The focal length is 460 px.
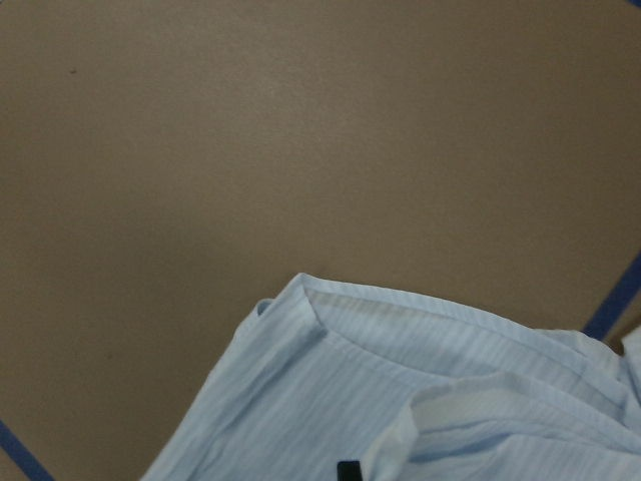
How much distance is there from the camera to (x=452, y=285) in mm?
230

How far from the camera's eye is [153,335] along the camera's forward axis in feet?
0.832

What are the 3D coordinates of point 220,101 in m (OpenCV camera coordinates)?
(-0.059, -0.080, 0.269)

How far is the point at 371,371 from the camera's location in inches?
9.06

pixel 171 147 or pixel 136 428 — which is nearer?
pixel 136 428

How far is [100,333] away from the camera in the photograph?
0.848 feet

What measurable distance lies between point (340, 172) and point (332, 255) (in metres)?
0.045

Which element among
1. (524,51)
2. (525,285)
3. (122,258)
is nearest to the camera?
(525,285)

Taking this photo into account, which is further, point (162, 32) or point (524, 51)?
point (162, 32)

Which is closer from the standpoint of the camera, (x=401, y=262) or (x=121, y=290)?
(x=401, y=262)

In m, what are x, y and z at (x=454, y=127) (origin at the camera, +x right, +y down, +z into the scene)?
(0.068, -0.057, 0.239)

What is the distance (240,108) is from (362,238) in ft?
0.341

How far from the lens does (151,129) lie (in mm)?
273

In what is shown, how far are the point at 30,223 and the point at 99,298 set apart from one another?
66mm

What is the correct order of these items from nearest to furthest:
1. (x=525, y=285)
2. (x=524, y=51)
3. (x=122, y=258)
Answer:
(x=525, y=285)
(x=524, y=51)
(x=122, y=258)

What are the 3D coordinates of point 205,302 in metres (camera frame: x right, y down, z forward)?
(-0.063, 0.034, 0.252)

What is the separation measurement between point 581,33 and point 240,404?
0.260 m

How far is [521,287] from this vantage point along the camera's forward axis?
0.222m

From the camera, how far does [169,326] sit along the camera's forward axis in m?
0.253

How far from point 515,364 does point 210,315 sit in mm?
155

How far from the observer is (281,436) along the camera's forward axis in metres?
0.233

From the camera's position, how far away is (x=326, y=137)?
25.5 centimetres

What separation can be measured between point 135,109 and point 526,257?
0.765 ft
